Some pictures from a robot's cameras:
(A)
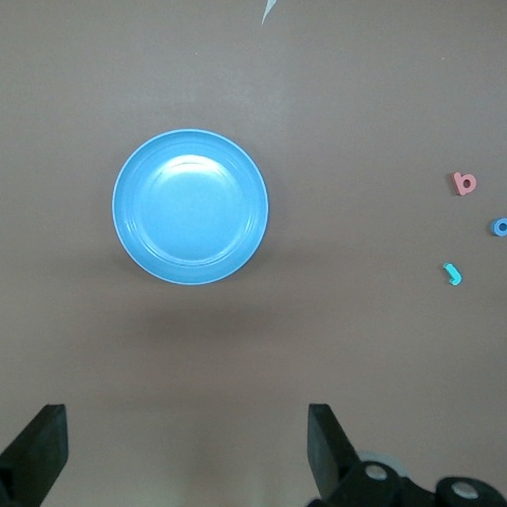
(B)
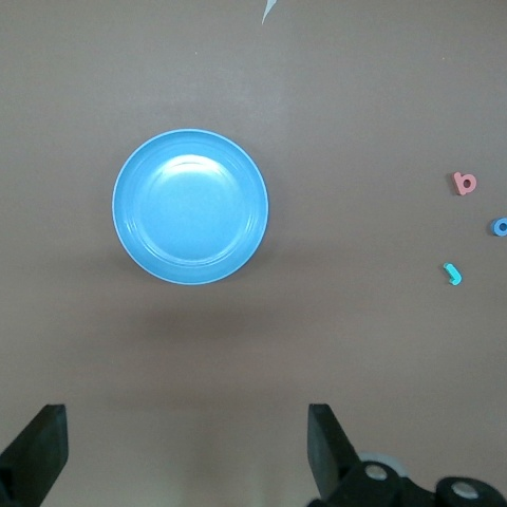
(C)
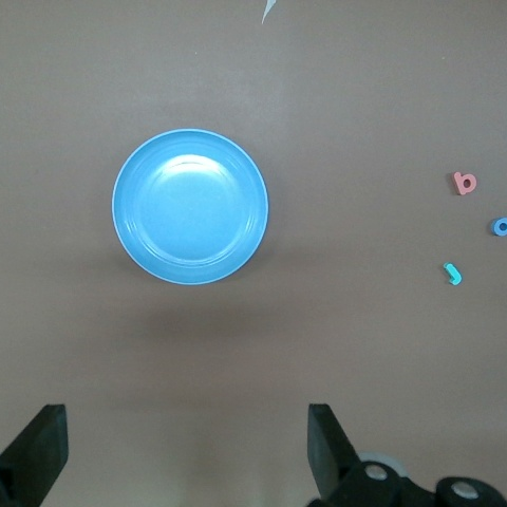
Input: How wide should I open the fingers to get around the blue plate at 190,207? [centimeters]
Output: 19.8
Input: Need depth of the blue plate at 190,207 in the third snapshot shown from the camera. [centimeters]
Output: 53.7
